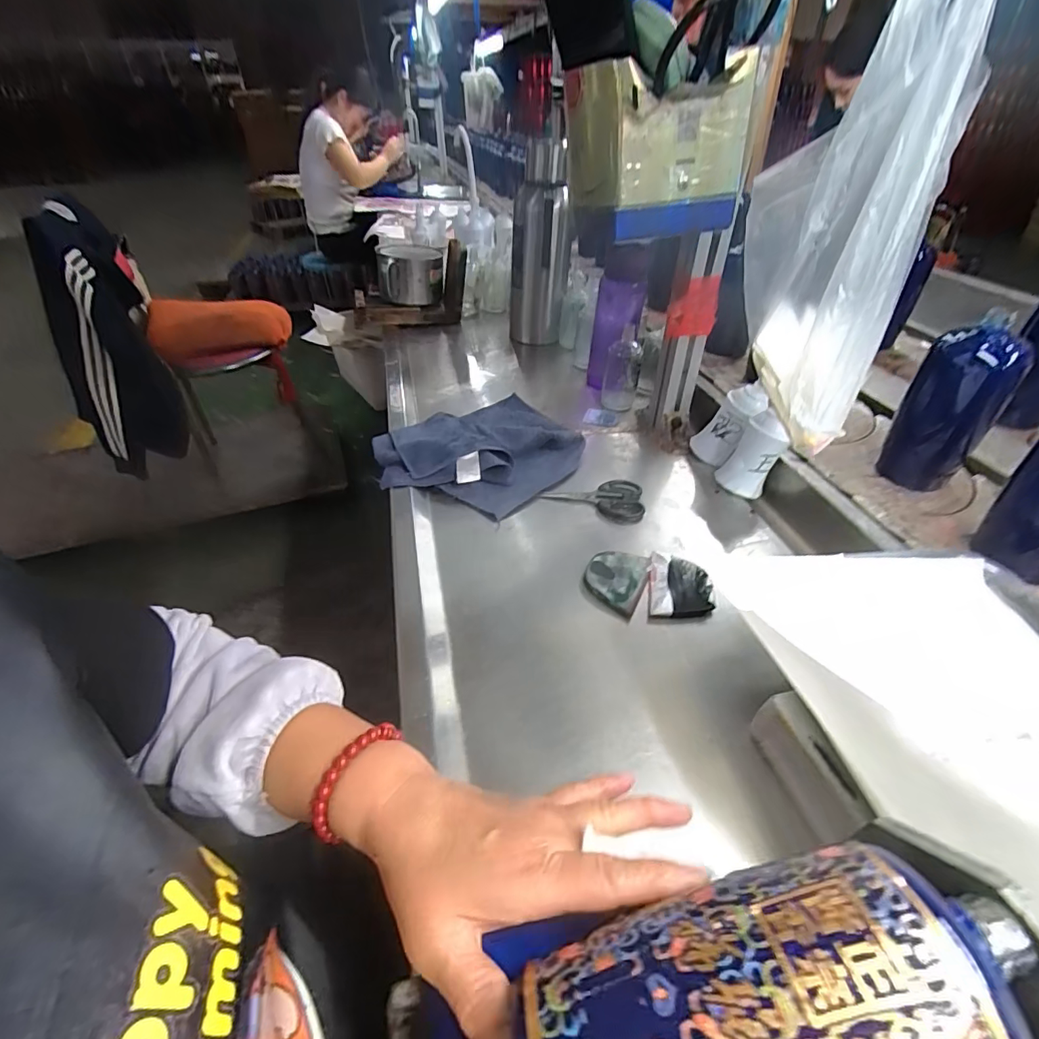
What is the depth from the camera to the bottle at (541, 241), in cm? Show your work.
Opposite edges: (546, 136), (538, 347)
Physical span across the line of sight ≈ 38.9 cm
Apparent span = √((546 - 538)² + (347 - 136)²) = 211 px
Focal length ≈ 500 px
Depth = focal length × physical span / apparent span = 500 × 38.9 / 211 = 92.2 cm
